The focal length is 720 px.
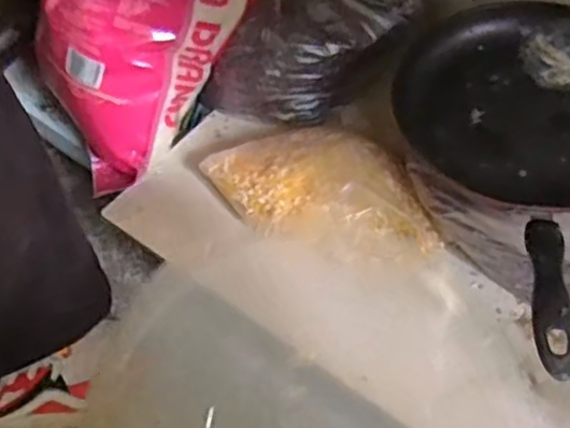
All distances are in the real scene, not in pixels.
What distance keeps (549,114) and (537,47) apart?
8.7 centimetres

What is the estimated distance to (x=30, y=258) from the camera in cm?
50.6

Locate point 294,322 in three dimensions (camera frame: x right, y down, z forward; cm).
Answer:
(0.9, 9.6, 64.1)

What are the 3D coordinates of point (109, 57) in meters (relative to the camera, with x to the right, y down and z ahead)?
(-0.158, -0.141, 0.652)

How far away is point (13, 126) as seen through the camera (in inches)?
17.14

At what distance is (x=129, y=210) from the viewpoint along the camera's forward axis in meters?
0.68

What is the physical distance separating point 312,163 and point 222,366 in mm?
212

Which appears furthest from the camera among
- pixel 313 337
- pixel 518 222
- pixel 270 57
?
pixel 270 57

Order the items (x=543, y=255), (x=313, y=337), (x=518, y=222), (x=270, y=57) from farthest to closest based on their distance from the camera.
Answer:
(x=270, y=57), (x=313, y=337), (x=518, y=222), (x=543, y=255)

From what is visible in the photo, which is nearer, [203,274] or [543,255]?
[543,255]

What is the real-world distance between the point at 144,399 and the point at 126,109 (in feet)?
0.89

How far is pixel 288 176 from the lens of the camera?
664mm

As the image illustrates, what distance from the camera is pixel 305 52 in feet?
2.28

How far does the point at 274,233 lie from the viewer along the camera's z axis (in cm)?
64.9

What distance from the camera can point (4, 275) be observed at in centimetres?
49.8

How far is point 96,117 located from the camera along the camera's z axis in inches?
27.16

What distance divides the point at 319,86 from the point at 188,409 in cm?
33.8

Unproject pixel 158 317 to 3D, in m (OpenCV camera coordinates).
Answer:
(-0.120, 0.098, 0.694)

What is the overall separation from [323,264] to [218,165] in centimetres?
14.1

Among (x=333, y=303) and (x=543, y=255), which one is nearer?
(x=543, y=255)

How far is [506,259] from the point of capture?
2.026 feet

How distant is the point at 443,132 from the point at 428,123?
17 mm

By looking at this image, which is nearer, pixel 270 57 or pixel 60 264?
pixel 60 264
